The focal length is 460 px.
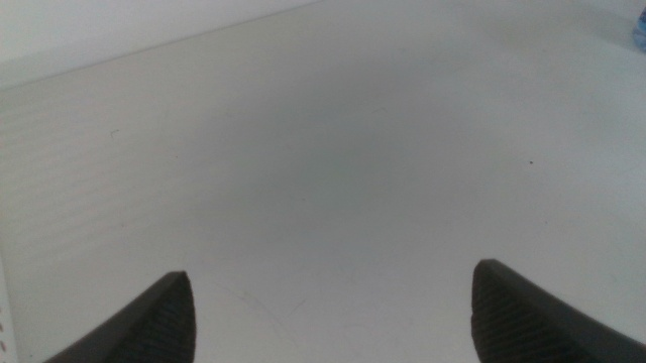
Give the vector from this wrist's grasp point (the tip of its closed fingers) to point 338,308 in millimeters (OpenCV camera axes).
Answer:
(9, 67, 236)

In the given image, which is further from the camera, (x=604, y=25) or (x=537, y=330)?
(x=604, y=25)

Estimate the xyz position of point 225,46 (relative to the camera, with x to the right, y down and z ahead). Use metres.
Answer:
(-0.120, -0.167, 0.567)

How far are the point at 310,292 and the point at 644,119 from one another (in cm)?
39.4

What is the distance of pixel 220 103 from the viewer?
50.8 cm

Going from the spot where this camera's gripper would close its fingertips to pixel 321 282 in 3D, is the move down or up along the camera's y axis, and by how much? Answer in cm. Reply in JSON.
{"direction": "down", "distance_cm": 5.1}

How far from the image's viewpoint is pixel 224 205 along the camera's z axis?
0.42 metres

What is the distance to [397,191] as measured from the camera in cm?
42.6

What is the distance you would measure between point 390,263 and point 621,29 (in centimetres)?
46.1

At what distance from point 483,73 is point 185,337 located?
0.50 metres

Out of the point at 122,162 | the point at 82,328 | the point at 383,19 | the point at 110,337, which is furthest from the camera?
the point at 383,19

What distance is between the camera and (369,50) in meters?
0.56

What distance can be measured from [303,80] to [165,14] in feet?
0.58

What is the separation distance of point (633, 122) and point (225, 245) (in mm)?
428

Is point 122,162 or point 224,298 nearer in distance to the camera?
point 224,298

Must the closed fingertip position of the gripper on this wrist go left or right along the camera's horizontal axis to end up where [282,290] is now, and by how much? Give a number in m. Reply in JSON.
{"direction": "left", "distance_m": 0.036}

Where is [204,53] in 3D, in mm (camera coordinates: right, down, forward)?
(-143, -155, 557)

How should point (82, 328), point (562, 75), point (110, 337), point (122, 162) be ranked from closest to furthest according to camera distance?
point (110, 337) < point (82, 328) < point (122, 162) < point (562, 75)

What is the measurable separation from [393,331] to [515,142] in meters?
0.24

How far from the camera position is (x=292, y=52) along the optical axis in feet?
1.85

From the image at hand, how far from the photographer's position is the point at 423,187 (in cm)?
42.9

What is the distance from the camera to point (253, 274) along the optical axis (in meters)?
0.37

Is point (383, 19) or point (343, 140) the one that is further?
point (383, 19)

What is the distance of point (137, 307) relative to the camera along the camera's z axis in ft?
0.32

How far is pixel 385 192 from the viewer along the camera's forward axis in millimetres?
426

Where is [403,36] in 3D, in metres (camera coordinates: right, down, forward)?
(0.103, -0.184, 0.581)

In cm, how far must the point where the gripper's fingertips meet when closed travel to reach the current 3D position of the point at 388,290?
25.4
